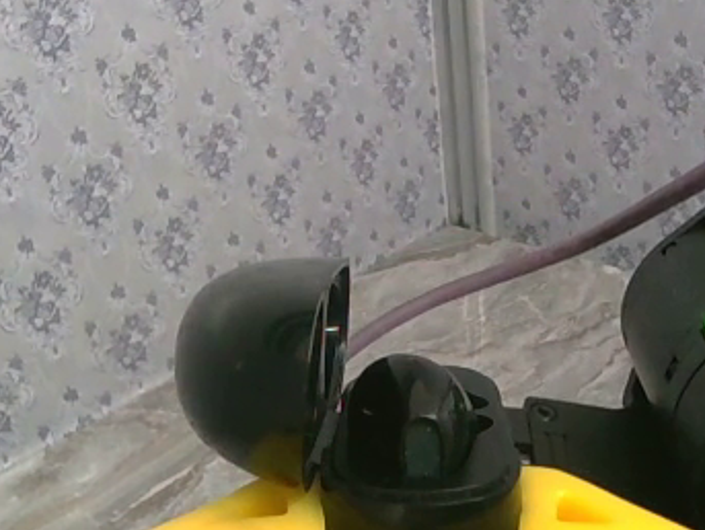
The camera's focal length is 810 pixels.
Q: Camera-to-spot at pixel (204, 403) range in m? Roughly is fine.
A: 0.08 meters
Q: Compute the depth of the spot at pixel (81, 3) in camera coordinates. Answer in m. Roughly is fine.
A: 0.59 meters
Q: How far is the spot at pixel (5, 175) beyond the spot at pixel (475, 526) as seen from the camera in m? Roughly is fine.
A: 0.50 meters
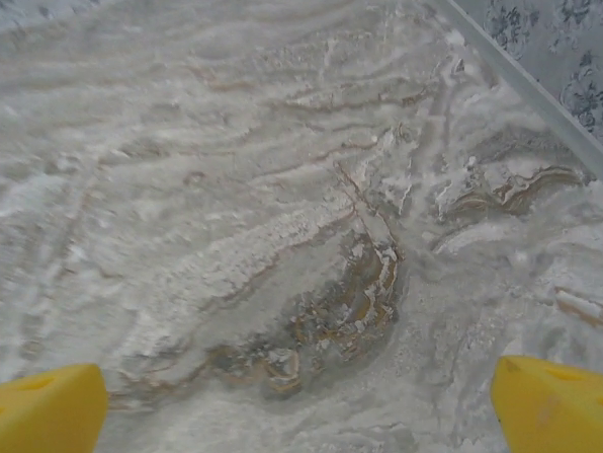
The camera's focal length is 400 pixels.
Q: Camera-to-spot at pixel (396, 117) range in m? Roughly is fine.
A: 0.28 meters
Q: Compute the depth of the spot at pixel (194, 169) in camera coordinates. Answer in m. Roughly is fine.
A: 0.27 meters
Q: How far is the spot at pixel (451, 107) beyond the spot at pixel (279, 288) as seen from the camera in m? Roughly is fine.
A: 0.06 meters
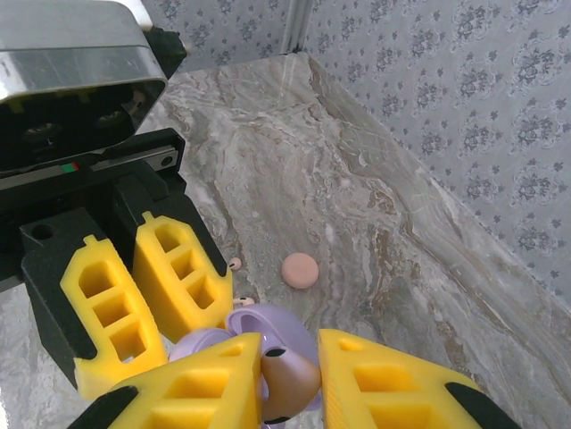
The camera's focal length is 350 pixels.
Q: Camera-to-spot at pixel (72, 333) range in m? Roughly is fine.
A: 0.10 meters
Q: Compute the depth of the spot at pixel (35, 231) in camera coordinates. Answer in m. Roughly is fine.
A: 0.11 meters
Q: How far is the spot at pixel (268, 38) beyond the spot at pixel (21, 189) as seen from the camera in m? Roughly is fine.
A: 0.70 meters
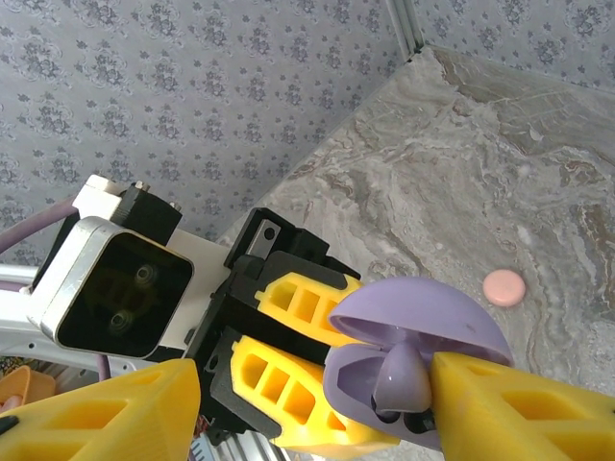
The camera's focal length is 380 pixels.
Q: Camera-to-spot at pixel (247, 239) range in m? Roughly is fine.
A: 0.18 meters
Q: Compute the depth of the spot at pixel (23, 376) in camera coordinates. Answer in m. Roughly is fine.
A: 0.77 meters
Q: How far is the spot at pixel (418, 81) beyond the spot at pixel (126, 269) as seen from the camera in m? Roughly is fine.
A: 0.64 meters
